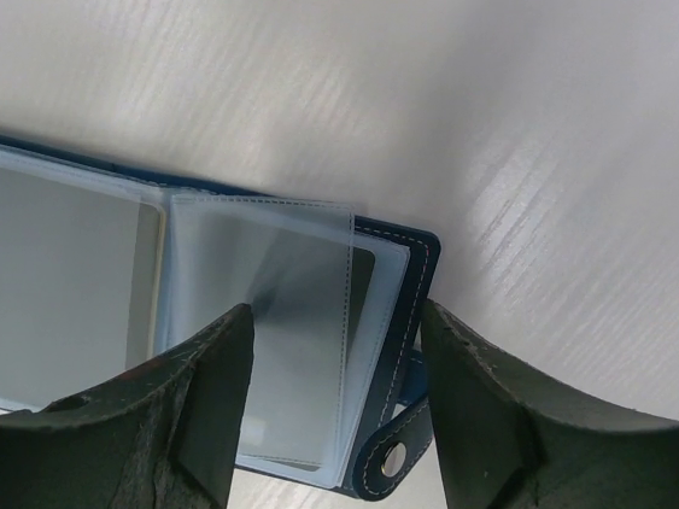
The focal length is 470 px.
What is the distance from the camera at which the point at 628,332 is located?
14.7cm

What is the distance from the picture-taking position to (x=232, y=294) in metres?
0.149

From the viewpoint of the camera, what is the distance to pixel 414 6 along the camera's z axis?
12.3 centimetres

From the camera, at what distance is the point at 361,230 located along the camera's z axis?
0.464 ft

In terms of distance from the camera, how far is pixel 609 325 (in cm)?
14.7

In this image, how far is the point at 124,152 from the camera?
144 millimetres

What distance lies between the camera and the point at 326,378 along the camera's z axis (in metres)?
0.156

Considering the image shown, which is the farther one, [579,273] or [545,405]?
[579,273]

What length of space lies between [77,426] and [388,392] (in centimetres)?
11.5

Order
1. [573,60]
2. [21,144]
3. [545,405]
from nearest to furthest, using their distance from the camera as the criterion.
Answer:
[545,405]
[573,60]
[21,144]

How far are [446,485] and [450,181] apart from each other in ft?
0.265

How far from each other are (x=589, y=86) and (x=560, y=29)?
0.017m

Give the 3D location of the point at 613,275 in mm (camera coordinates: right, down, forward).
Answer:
(84, 6, 142)

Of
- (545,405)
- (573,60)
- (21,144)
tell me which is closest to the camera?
(545,405)

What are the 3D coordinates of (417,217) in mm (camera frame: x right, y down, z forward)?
(24, -11, 142)

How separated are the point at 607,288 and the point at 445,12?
0.095 m

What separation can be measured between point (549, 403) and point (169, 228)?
0.114 meters

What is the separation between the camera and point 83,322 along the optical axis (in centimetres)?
15.8

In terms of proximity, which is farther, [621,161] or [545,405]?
[621,161]

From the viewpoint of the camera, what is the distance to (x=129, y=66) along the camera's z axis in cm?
13.6

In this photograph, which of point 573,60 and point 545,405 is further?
point 573,60

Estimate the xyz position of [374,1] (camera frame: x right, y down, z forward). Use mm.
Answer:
(9, -67, 124)

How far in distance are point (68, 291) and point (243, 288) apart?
0.059 m
